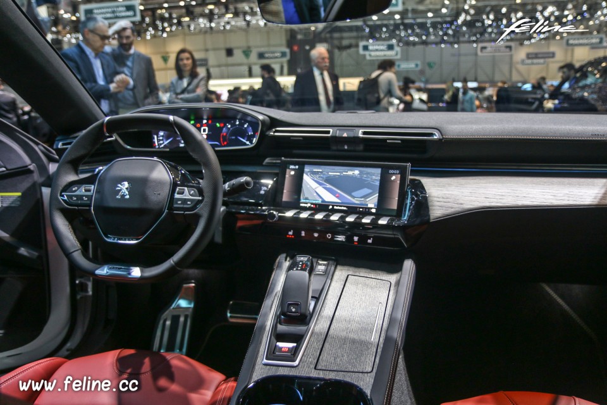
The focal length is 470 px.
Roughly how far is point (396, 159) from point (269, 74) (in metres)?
3.65

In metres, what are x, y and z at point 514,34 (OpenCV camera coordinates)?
(1.33, -1.05, 2.96)

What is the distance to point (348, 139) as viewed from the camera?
2.06 m

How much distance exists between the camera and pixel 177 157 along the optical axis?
2.40 meters

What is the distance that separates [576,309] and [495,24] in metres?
3.28

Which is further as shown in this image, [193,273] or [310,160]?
[193,273]

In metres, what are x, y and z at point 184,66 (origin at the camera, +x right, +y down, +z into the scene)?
(-1.45, -1.67, 5.77)

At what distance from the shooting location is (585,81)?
144 inches

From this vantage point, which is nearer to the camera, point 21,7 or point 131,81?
point 21,7

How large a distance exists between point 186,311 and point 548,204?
1.72 metres

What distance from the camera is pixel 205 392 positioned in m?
1.47

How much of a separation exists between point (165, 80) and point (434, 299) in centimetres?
492

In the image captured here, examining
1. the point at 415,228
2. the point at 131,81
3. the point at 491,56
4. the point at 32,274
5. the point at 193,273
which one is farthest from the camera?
the point at 491,56

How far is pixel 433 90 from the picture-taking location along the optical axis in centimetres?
970

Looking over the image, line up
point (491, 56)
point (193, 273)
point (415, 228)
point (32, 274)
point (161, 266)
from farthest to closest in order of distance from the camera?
1. point (491, 56)
2. point (193, 273)
3. point (32, 274)
4. point (415, 228)
5. point (161, 266)

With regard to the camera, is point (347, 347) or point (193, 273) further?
point (193, 273)

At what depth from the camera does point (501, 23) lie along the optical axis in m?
4.02

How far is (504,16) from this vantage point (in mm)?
4062

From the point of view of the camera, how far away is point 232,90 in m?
7.48

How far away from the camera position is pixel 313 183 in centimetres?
199

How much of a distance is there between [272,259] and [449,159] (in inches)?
38.8

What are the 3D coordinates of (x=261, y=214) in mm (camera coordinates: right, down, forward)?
(-177, 52, 1982)

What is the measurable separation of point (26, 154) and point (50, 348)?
878mm
